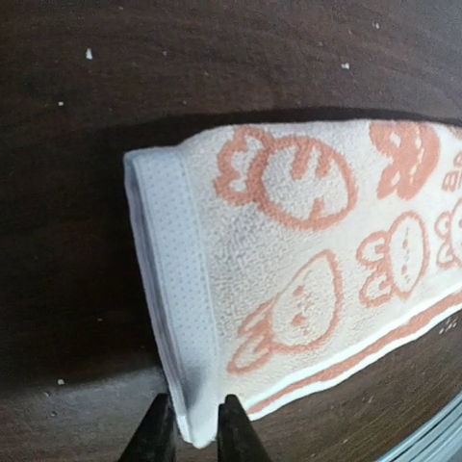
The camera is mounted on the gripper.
### What's the forward offset of the towel @ (303, 249) from the fingertips along the tool axis? I need it in centimeters.
4.9 centimeters

### Which horizontal and vertical shift centers the end effector on the towel @ (303, 249)? I need it in centimeters.
4.2 centimeters to the right / 3.2 centimeters up

